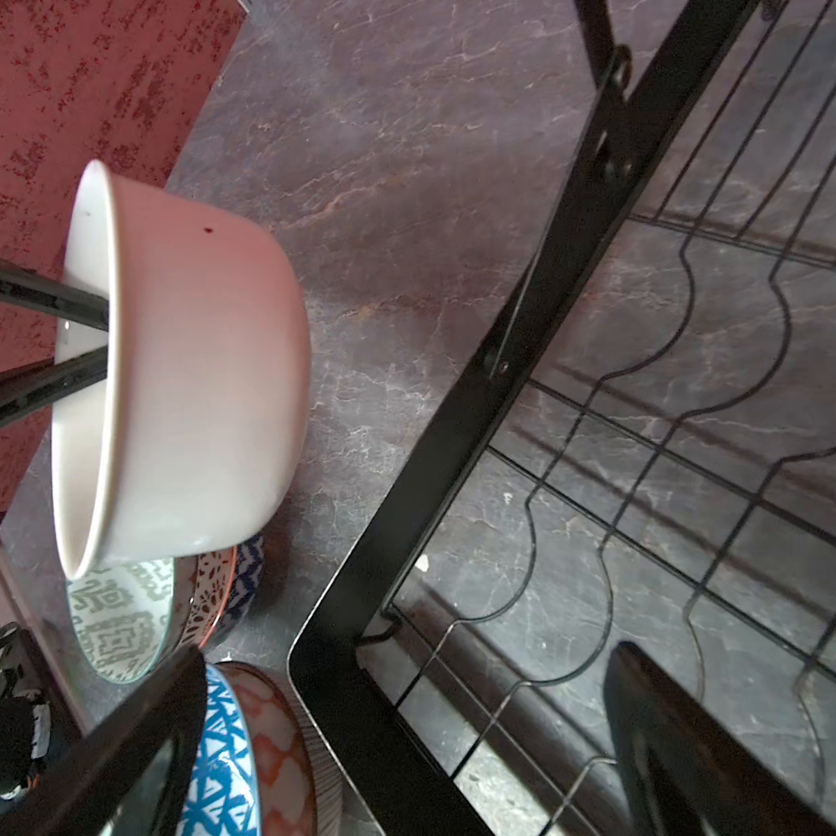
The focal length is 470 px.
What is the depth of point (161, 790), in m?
0.082
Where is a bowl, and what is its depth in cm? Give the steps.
Location: (177, 442)
Edges: (174, 555), (189, 201)
Size in the image = √((189 − 174)² + (555 − 201)²) = 354 px
Actual size ≈ 8.5 cm
Distance = focal length × actual size / size in the image = 470 × 8.5 / 354 = 11.3 cm
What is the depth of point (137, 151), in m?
0.598
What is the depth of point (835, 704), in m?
0.165
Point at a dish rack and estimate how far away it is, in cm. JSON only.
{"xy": [729, 497], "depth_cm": 19.7}
